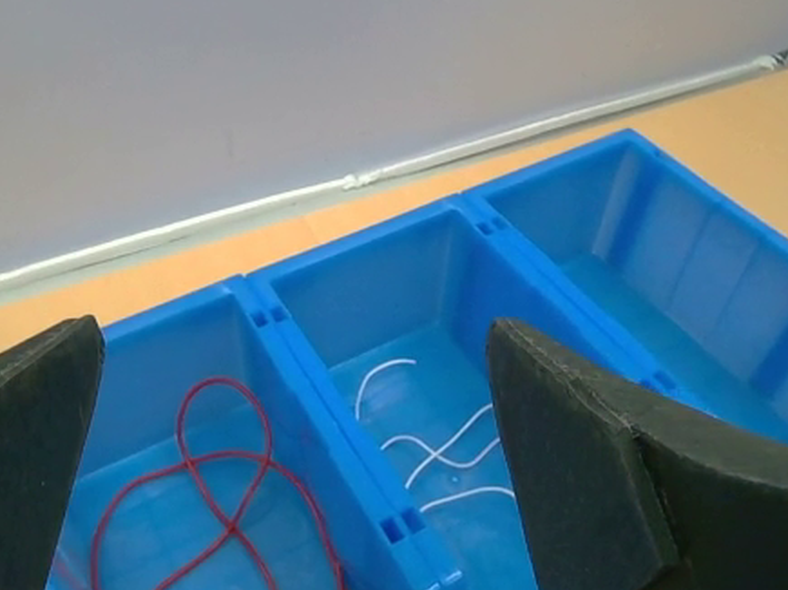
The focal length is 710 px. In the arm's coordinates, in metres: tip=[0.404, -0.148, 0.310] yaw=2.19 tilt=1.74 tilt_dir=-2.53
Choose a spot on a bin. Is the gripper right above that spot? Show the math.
Bin: at (261, 290)
Where the gripper would land: below the image
Gap right in the image ≈ -0.032 m
Gap up in the image ≈ 0.186 m
Image right, in the arm's axes = (cos(yaw), sin(yaw)) = (cos(2.19), sin(2.19)) = (-0.580, 0.814)
Image up, in the arm's axes = (-sin(yaw), cos(yaw)) = (-0.814, -0.580)
Move = gap right × image right + gap up × image up = -0.032 × (-0.580, 0.814) + 0.186 × (-0.814, -0.580) = (-0.133, -0.134) m
Goal = tip + move = (0.404, -0.148) + (-0.133, -0.134) = (0.271, -0.282) m
Length of the move = √((-0.133)² + (-0.134)²) = 0.189 m
Lined up (within 0.02 m)? 0.189 ≥ 0.02, so no
